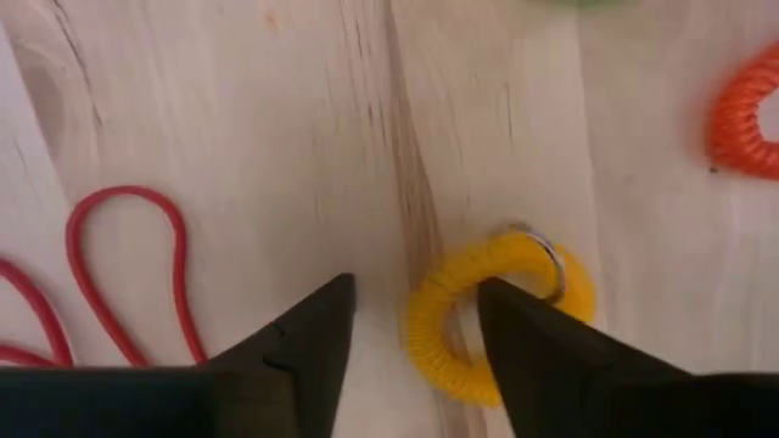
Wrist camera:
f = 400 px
Query: The orange coil located at (743, 151) within 0.057 metres of the fingers' ends?
Result: no
